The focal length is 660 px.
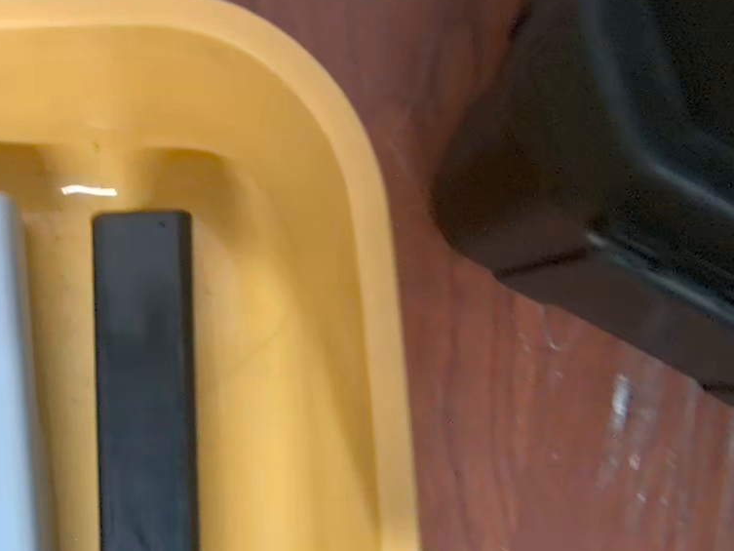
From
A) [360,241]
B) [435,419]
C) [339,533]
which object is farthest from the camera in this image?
[435,419]

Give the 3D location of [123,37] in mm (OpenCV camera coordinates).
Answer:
(-55, -50, 142)

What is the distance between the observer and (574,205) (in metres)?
0.125

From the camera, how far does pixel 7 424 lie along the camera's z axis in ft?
0.519

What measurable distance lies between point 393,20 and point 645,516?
0.548 ft

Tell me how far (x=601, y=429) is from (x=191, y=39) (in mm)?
167

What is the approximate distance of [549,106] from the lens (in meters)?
0.119

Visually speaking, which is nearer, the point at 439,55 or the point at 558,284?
the point at 558,284

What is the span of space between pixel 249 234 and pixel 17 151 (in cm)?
7.6

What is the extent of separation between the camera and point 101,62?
151 mm

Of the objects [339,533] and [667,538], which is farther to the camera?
[667,538]

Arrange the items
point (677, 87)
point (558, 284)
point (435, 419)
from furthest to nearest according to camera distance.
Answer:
point (435, 419), point (558, 284), point (677, 87)

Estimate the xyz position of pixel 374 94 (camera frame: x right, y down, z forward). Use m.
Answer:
(0.000, -0.054, 0.224)

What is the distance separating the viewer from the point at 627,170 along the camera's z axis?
11.2 centimetres

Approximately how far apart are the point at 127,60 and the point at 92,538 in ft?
0.437

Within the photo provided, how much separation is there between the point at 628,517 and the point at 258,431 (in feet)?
0.388

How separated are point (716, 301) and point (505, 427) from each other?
102 mm

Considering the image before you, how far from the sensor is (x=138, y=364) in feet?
0.563

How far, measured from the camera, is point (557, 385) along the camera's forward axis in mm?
225

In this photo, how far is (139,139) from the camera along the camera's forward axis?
7.27 inches

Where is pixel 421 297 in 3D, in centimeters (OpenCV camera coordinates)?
(1.5, 0.7, 21.9)

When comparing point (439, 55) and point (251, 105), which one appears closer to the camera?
point (251, 105)

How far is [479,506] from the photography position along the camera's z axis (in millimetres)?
215
